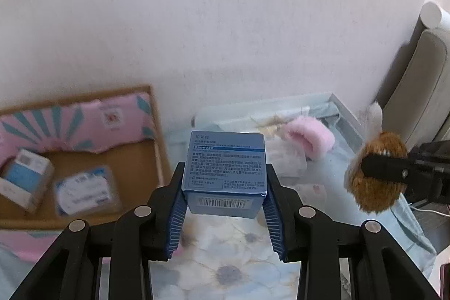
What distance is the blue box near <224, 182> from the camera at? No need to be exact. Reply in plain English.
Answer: The z-distance from the camera to the blue box near <224, 182> is 99 millimetres.
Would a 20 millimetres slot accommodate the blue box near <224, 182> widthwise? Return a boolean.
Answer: False
